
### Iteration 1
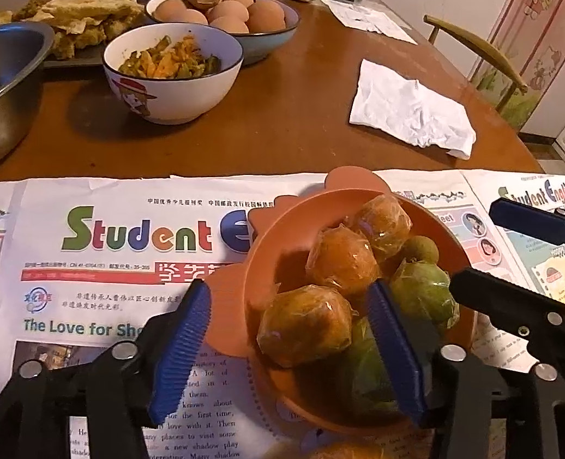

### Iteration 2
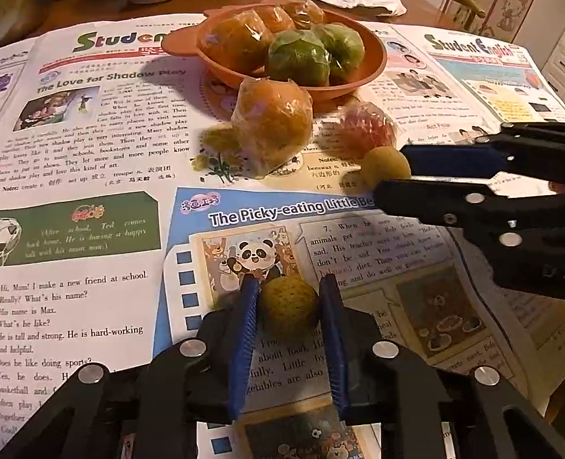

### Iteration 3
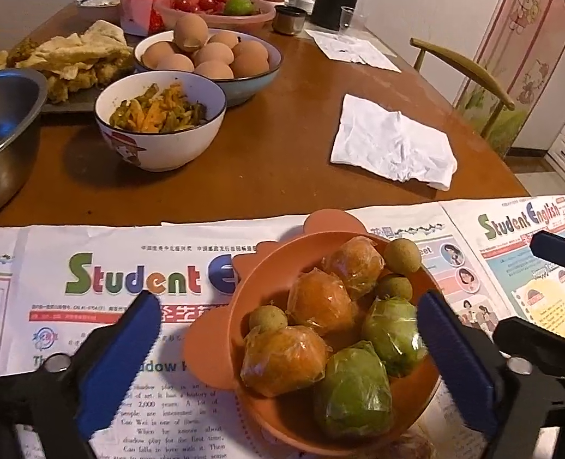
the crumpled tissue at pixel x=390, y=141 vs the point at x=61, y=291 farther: crumpled tissue at pixel x=390, y=141
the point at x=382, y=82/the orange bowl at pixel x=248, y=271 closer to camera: orange bowl at pixel x=248, y=271
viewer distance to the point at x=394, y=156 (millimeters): 363
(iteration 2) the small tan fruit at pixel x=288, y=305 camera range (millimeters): 112
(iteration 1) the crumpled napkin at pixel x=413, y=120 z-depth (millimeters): 339
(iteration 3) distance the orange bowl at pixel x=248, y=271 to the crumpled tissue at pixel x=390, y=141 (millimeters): 269
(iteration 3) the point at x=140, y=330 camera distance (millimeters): 99
